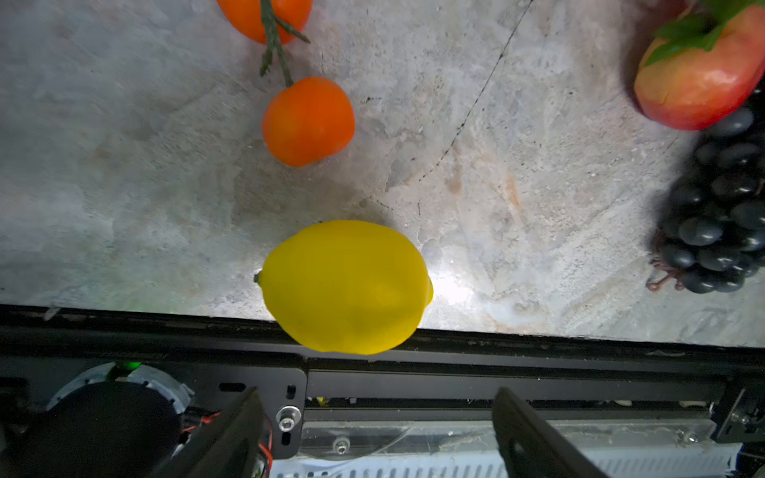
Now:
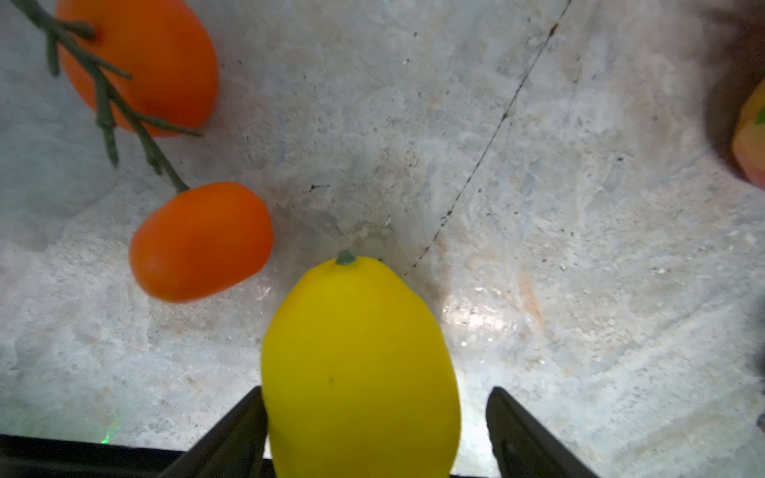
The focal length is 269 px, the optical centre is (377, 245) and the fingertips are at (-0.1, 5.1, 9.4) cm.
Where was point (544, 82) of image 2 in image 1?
[526, 34]
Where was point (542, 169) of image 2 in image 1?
[523, 96]
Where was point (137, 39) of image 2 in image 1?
out of view
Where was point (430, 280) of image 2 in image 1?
[447, 176]
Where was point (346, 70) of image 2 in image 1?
[397, 10]
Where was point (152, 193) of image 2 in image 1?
[244, 95]
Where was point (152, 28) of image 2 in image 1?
out of view
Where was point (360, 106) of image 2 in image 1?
[406, 39]
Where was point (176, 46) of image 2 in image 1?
out of view
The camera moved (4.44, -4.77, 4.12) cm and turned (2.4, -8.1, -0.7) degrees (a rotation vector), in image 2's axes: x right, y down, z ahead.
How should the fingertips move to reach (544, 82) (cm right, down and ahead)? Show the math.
In image 1: (526, 34)
Lens distortion: small, but non-square pixels can throw off triangulation
Depth by eye ≈ 10.6 cm
Right of the camera ≈ 6.6 cm
Down from the camera ≈ -6.0 cm
From the fingertips = (right, down, depth) - fingertips = (6.6, -6.0, 10.6) - (-0.1, 5.1, 9.4) = (6.7, -11.1, 1.2) cm
Between the fingers? no
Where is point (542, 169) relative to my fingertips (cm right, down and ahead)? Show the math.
In image 1: (523, 96)
Lens distortion: small, but non-square pixels can throw off triangulation
Depth by eye ≈ 11.3 cm
Right of the camera ≈ 7.0 cm
Down from the camera ≈ -3.0 cm
From the fingertips = (right, down, depth) - fingertips = (7.0, -3.0, 11.3) - (-0.1, 5.1, 9.4) = (7.1, -8.1, 1.9) cm
Between the fingers? no
